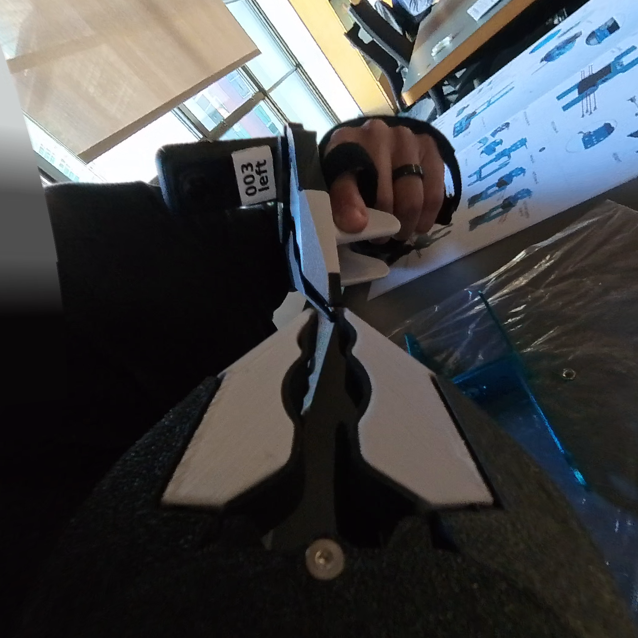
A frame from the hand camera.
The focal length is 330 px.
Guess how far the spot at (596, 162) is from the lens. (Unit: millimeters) 254 millimeters.
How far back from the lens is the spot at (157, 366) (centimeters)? 32.1 centimeters.
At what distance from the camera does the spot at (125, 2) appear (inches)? 88.8 inches.
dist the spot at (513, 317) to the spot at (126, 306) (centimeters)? 31.7 centimeters.
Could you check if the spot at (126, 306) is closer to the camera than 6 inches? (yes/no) No.
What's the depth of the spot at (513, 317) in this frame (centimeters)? 21.2 centimeters.
